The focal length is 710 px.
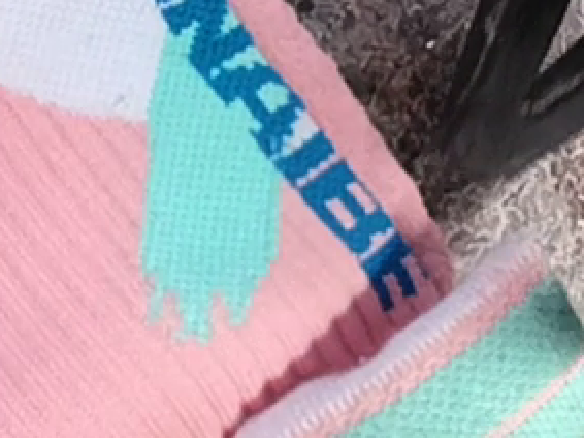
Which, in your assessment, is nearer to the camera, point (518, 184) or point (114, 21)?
point (114, 21)

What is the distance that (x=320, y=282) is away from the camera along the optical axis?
0.352ft

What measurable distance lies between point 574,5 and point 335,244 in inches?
3.89

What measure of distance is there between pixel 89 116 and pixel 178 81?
0.046 ft

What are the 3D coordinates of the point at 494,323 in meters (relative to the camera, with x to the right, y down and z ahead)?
(0.027, 0.014, 0.093)

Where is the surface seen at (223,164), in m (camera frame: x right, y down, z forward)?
(-0.010, -0.008, 0.104)

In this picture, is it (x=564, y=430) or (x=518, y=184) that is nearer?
(x=564, y=430)

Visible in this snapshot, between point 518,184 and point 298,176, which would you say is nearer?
point 298,176

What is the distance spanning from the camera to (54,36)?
3.66 inches

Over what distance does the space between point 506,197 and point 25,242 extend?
0.094m

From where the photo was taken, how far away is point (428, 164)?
0.449 ft

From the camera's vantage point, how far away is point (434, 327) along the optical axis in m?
0.095

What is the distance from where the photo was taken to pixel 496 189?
0.461 ft

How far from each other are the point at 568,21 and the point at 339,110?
0.264 ft

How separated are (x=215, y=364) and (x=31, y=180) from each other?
1.44 inches

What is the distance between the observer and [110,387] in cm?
9.4

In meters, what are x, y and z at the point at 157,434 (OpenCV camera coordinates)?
(-0.019, 0.031, 0.096)

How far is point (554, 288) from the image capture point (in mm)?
95

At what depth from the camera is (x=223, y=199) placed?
0.103m

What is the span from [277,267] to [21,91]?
0.146 feet

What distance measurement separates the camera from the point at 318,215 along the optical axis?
0.108m
